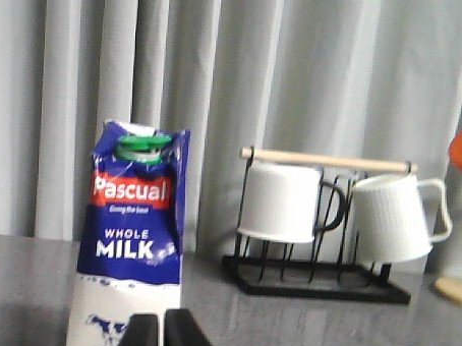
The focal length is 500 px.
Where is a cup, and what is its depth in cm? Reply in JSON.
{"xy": [387, 203], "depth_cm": 62.4}
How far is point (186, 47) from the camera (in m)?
0.721
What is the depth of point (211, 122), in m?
0.750
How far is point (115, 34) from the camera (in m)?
0.695
